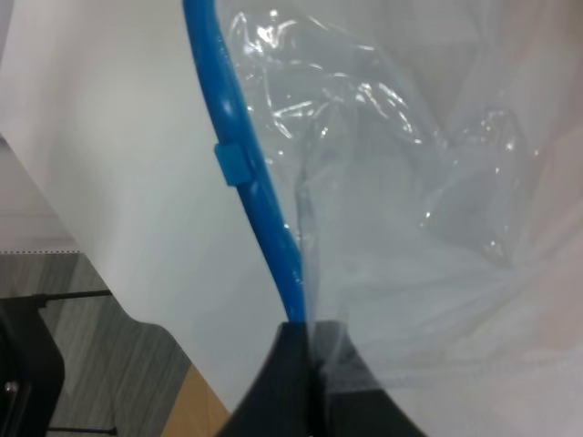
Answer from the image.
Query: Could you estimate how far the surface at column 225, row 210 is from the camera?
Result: about 0.350 m
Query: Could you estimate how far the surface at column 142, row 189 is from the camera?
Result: about 0.417 m
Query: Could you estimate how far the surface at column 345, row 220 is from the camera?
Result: about 0.277 m
